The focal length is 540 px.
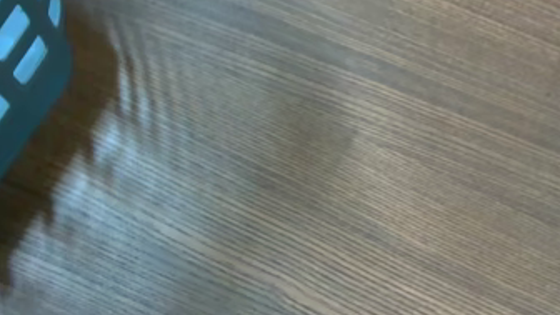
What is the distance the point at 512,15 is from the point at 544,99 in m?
0.06

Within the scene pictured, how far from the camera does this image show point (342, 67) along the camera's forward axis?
0.31 meters

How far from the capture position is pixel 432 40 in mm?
317

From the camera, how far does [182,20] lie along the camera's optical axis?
12.84 inches

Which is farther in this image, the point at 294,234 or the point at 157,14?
the point at 157,14

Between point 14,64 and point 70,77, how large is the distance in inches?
2.62

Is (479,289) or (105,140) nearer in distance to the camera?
(479,289)

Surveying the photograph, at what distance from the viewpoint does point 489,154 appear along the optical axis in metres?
0.29

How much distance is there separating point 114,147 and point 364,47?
0.488ft

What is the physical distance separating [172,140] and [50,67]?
0.07 metres

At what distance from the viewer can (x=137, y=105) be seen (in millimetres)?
309

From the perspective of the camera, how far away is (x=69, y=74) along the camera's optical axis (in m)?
0.31

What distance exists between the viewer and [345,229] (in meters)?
0.28

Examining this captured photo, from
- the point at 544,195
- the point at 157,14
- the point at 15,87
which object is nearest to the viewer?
the point at 15,87

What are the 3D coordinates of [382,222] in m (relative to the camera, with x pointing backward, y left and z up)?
(-0.281, -0.055, -0.034)

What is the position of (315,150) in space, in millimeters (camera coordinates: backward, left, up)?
(-297, -20, 3)

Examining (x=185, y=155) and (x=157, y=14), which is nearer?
(x=185, y=155)

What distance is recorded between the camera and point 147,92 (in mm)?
312

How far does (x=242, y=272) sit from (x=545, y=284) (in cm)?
15.9

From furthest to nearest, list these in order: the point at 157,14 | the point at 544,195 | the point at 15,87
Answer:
the point at 157,14, the point at 544,195, the point at 15,87

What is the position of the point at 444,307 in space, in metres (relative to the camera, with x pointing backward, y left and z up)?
(-0.265, -0.084, -0.077)

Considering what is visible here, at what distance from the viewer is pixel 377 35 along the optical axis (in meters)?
0.32

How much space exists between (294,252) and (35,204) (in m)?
0.13
